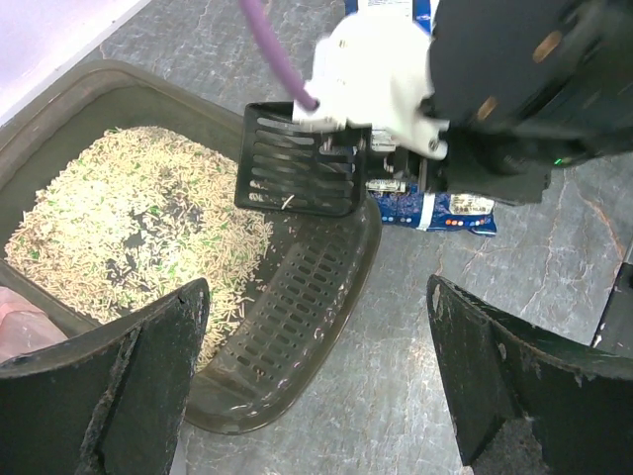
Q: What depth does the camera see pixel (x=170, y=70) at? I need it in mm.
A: 509
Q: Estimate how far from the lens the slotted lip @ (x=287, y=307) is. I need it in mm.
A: 326
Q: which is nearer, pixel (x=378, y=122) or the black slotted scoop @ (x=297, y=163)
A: pixel (x=378, y=122)
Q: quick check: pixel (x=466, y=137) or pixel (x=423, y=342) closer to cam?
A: pixel (x=466, y=137)
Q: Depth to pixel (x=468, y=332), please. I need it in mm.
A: 107
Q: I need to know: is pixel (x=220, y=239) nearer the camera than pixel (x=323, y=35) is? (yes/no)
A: Yes.
